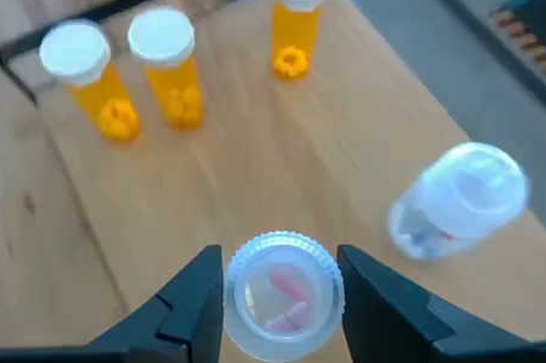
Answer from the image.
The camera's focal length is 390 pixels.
Q: So the gripper opens to 6.6 cm. Is the white bottle @ (464, 197) narrow enough for it? True or false?
A: True
Q: To get the white-capped orange bottle @ (75, 52) over to the white cap @ (160, 34), would it have to go right or left in the image?
A: Right
Q: Toward which side of the image, left or right, must the white bottle @ (464, 197) move to be horizontally centred?
A: Left
Q: Which vertical direction in the image is the white-capped orange bottle @ (75, 52) from the white bottle @ (464, 197)? Answer up or down.
A: Up
Q: To get the white cap @ (160, 34) to the white bottle @ (464, 197), which way does it have to go in the frame: down or up?
A: Down
